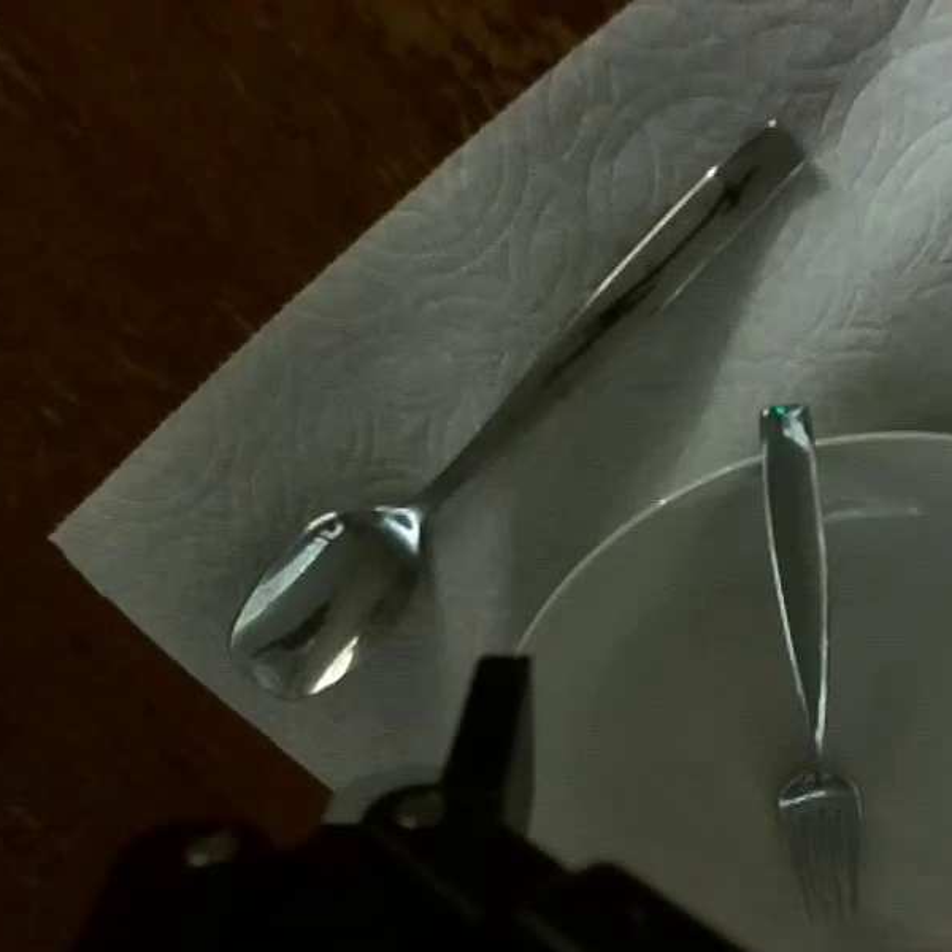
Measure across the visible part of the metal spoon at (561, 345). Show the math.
True size ≈ 19.6 cm
Endpoints: (255, 678), (760, 130)
Size in pixels = √((760 − 255)² + (678 − 130)²) = 745 px
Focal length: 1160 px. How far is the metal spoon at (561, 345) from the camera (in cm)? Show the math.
Distance from the camera = focal length × true size ÷ size in pixels = 1160 × 19.6 ÷ 745 = 30.5 cm
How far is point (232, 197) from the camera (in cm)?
29.7
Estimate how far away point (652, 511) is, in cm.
30.0
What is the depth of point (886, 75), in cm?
27.7
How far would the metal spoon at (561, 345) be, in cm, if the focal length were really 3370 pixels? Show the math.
Distance from the camera = focal length × true size ÷ size in pixels = 3370 × 19.6 ÷ 745 = 88.7 cm
